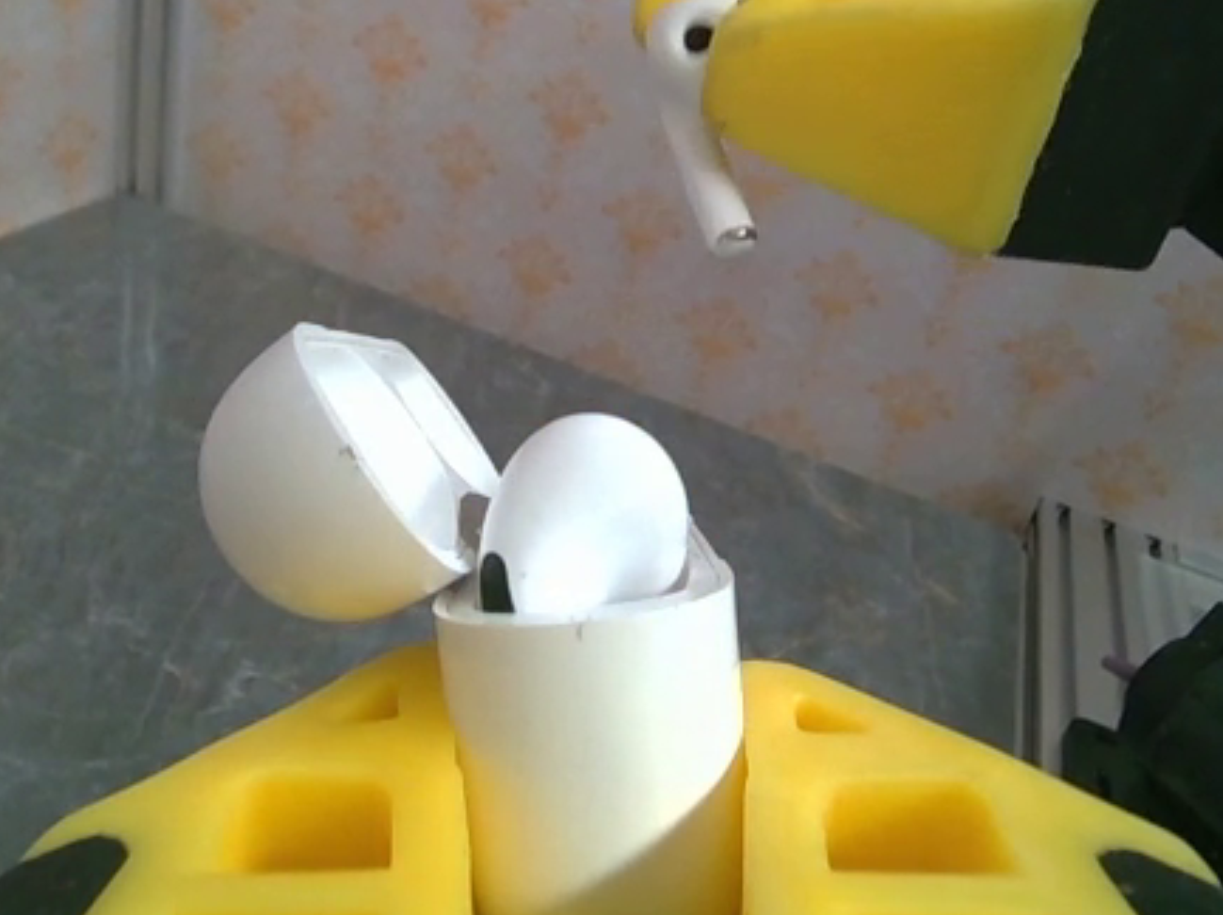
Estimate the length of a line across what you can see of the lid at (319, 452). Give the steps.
True size ≈ 2.0 cm
Edge pixels: (252, 363), (425, 594)
Size in the image = √((425 − 252)² + (594 − 363)²) = 289 px
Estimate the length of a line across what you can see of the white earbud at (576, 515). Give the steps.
True size ≈ 1.4 cm
Edge pixels: (487, 515), (687, 515)
Size in the image = 687 − 487 = 200 px
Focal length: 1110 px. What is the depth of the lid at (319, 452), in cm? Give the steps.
Distance from the camera = focal length × true size ÷ size in the image = 1110 × 2.0 ÷ 289 = 7.7 cm
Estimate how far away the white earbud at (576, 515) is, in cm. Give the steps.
Distance from the camera = focal length × true size ÷ size in the image = 1110 × 1.4 ÷ 200 = 7.8 cm
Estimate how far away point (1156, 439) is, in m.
0.706
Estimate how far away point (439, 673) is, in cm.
8.3
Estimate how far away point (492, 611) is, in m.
0.073
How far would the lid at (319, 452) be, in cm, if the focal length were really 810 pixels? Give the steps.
Distance from the camera = focal length × true size ÷ size in the image = 810 × 2.0 ÷ 289 = 5.6 cm
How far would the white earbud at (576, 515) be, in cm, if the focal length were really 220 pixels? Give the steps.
Distance from the camera = focal length × true size ÷ size in the image = 220 × 1.4 ÷ 200 = 1.5 cm
